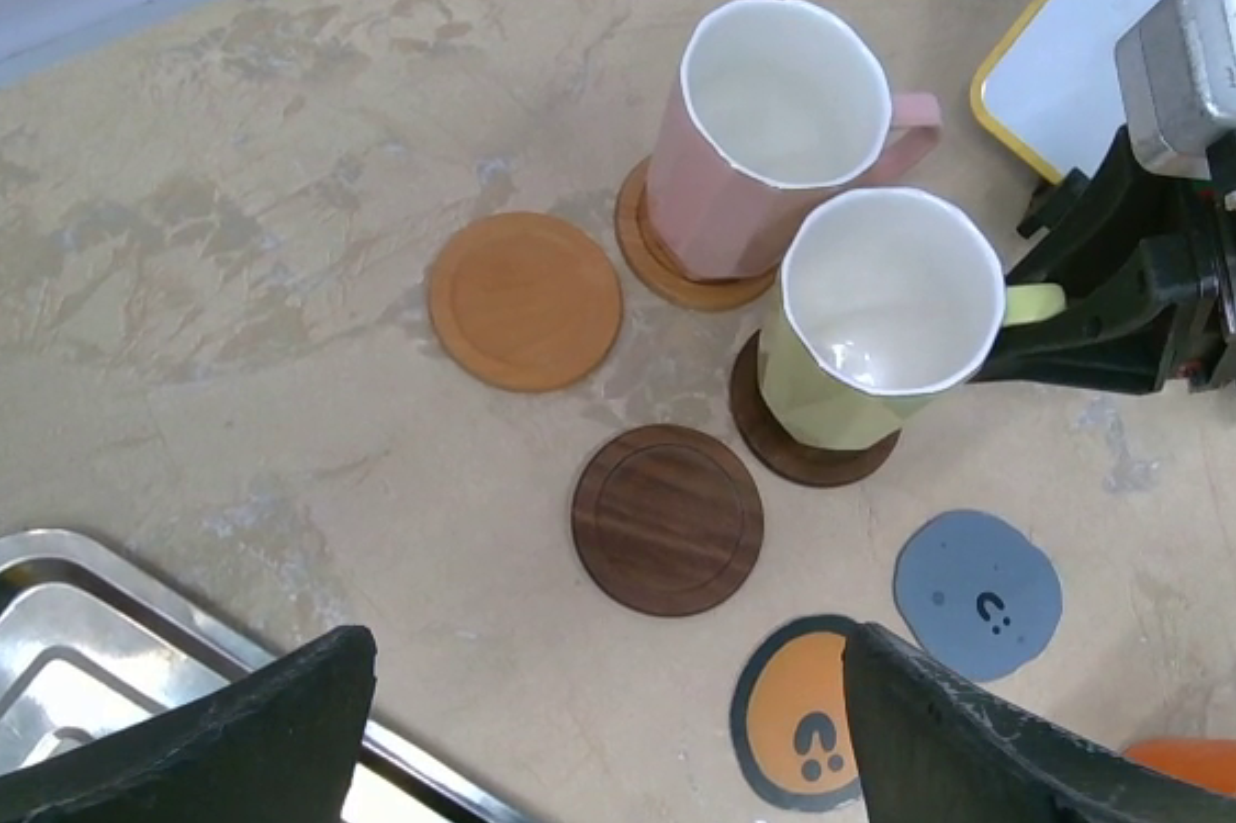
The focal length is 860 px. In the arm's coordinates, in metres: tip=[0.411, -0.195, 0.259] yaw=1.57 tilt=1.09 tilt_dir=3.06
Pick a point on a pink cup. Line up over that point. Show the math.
Pink cup: pixel (782, 115)
Going straight down, the gripper lands at: (542, 690)
Gap right in the image: about 0.093 m
Gap up in the image: about 0.244 m
Image right, in the arm's axes = (cos(yaw), sin(yaw)) = (cos(1.57), sin(1.57)) = (0.001, 1.000)
Image up, in the arm's axes = (-sin(yaw), cos(yaw)) = (-1.000, 0.001)
Move = gap right * image right + gap up * image up = 0.093 * (0.001, 1.000) + 0.244 * (-1.000, 0.001) = (-0.244, 0.093) m
Goal = tip + move = (0.411, -0.195) + (-0.244, 0.093) = (0.167, -0.102) m
Length of the move = sqrt((-0.244)^2 + 0.093^2) = 0.261 m
Lined up to begin with (within 0.02 m)? 0.261 >= 0.02, so no
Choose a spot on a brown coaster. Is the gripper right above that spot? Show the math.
Brown coaster: pixel (666, 514)
Going straight down, the gripper lands at: (542, 690)
Gap right in the image: about 0.054 m
Gap up in the image: about 0.079 m
Image right, in the arm's axes = (cos(yaw), sin(yaw)) = (cos(1.57), sin(1.57)) = (0.001, 1.000)
Image up, in the arm's axes = (-sin(yaw), cos(yaw)) = (-1.000, 0.001)
Move = gap right * image right + gap up * image up = 0.054 * (0.001, 1.000) + 0.079 * (-1.000, 0.001) = (-0.079, 0.054) m
Goal = tip + move = (0.411, -0.195) + (-0.079, 0.054) = (0.332, -0.141) m
Length of the move = sqrt((-0.079)^2 + 0.054^2) = 0.096 m
Lined up (within 0.02 m)? 0.096 >= 0.02, so no
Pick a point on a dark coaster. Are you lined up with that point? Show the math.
Dark coaster: pixel (811, 466)
Going straight down, the gripper lands at: (542, 690)
Gap right in the image: about 0.126 m
Gap up in the image: about 0.106 m
Image right, in the arm's axes = (cos(yaw), sin(yaw)) = (cos(1.57), sin(1.57)) = (0.001, 1.000)
Image up, in the arm's axes = (-sin(yaw), cos(yaw)) = (-1.000, 0.001)
Move = gap right * image right + gap up * image up = 0.126 * (0.001, 1.000) + 0.106 * (-1.000, 0.001) = (-0.106, 0.126) m
Goal = tip + move = (0.411, -0.195) + (-0.106, 0.126) = (0.305, -0.069) m
Length of the move = sqrt((-0.106)^2 + 0.126^2) = 0.165 m
Lined up (within 0.02 m)? 0.165 >= 0.02, so no
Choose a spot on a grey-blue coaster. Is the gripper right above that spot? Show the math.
Grey-blue coaster: pixel (978, 591)
Going straight down, the gripper lands at: (542, 690)
Gap right in the image: about 0.213 m
Gap up in the image: about 0.048 m
Image right, in the arm's axes = (cos(yaw), sin(yaw)) = (cos(1.57), sin(1.57)) = (0.001, 1.000)
Image up, in the arm's axes = (-sin(yaw), cos(yaw)) = (-1.000, 0.001)
Move = gap right * image right + gap up * image up = 0.213 * (0.001, 1.000) + 0.048 * (-1.000, 0.001) = (-0.048, 0.213) m
Goal = tip + move = (0.411, -0.195) + (-0.048, 0.213) = (0.363, 0.018) m
Length of the move = sqrt((-0.048)^2 + 0.213^2) = 0.218 m
Lined up (within 0.02 m)? 0.218 >= 0.02, so no
